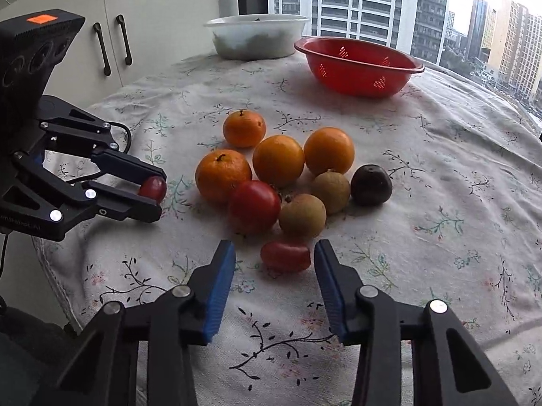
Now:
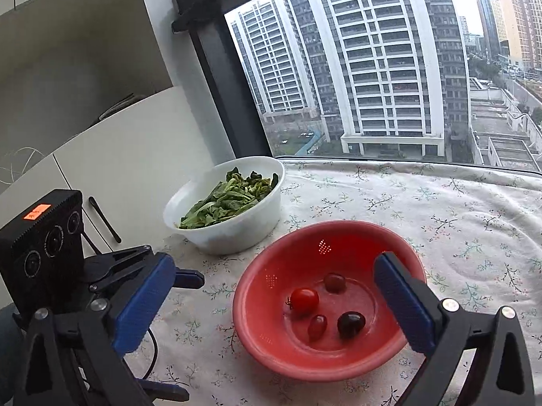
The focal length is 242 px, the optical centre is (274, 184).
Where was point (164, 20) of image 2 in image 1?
out of view
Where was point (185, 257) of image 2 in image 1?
[211, 67]
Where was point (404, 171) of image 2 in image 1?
hidden
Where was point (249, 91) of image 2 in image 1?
out of view
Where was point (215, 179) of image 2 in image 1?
[237, 28]
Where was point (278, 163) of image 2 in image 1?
[301, 20]
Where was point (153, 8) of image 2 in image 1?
out of view
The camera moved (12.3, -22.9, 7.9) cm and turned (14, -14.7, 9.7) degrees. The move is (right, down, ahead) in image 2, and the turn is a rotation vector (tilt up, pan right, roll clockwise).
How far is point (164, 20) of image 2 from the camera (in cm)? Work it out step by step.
Match in image 1: out of view, so can't triangulate
Depth ≈ 52.4 cm
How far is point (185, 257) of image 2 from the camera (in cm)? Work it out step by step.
Match in image 1: (211, 67)
Lens distortion: too large to triangulate
Depth ≈ 39.4 cm
